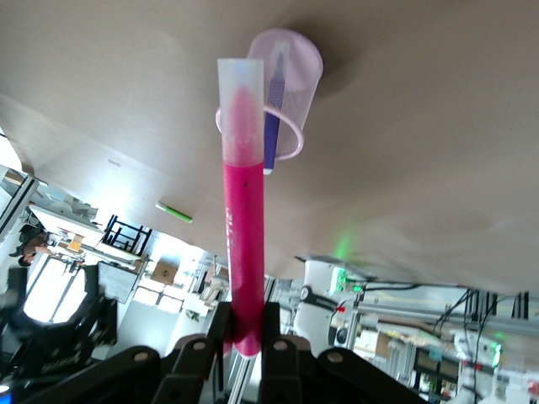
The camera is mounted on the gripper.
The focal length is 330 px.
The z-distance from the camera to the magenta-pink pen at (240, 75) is 4 inches.
